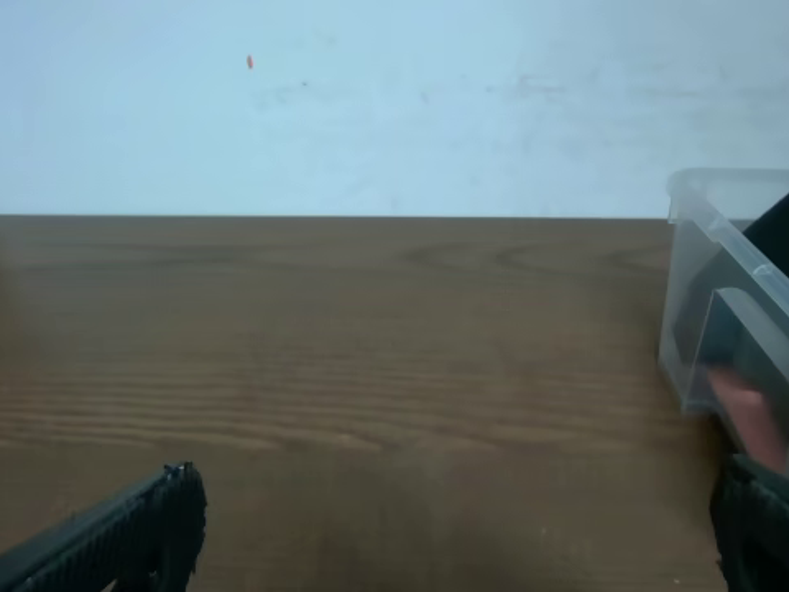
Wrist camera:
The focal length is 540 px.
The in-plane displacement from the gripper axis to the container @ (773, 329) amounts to 5.6 in right and 1.6 in down.
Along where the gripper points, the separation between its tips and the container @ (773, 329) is 5.1 in.
